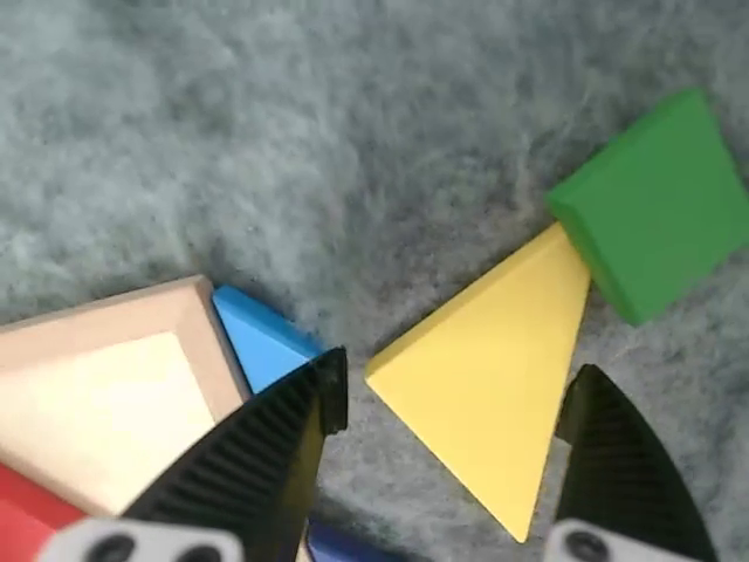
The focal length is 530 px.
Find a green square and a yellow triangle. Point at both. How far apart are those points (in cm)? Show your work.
Green square: pixel (653, 211), depth ≈ 10.9 cm
Yellow triangle: pixel (474, 377), depth ≈ 12.7 cm
Gap across the image ≈ 5.0 cm
Depth gap = 12.7 − 10.9 = 1.8 cm
Straight-line distance = √(gap across the image² + depth gap²) = √(5.0² + 1.8²) = 5.3 cm
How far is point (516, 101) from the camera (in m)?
0.112
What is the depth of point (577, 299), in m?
0.121
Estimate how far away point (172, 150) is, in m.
0.121
